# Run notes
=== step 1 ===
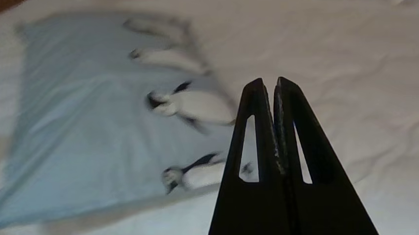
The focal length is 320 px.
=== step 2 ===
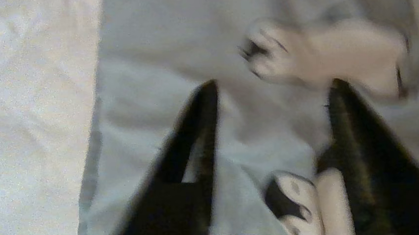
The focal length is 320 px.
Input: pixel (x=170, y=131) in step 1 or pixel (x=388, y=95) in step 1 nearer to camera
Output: Pixel (x=170, y=131) in step 1.
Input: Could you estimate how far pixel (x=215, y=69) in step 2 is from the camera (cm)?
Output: Around 23.0 centimeters.
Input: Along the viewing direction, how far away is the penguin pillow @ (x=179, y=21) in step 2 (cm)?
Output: Around 25.0 centimeters.
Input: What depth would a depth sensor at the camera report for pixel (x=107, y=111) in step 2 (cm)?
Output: Around 26.7 centimeters.
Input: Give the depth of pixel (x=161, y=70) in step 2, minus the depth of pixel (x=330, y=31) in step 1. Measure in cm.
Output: -65.5 centimeters.
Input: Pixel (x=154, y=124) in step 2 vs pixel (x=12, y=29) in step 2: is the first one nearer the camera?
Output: Yes.
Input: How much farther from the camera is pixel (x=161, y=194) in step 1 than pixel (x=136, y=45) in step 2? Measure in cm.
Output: 13.9 centimeters.
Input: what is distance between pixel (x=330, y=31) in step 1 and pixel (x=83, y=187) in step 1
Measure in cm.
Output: Around 79.5 centimeters.
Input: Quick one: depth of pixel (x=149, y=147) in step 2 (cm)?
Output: Around 23.8 centimeters.
